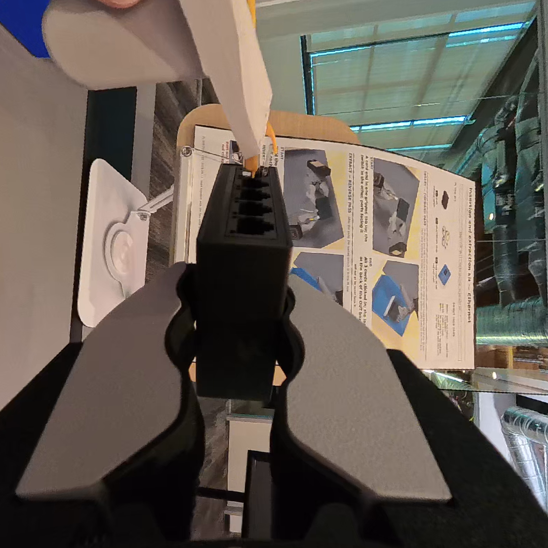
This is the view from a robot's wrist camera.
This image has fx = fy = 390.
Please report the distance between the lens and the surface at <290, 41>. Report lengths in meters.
approx. 4.084 m
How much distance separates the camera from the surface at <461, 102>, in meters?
approx. 5.325 m
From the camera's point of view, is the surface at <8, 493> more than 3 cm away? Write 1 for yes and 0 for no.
1
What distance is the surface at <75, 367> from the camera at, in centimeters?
approx. 7.9 cm
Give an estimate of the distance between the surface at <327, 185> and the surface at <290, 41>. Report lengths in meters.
approx. 4.184 m
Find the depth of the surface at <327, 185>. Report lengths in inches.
approx. 19.9 in
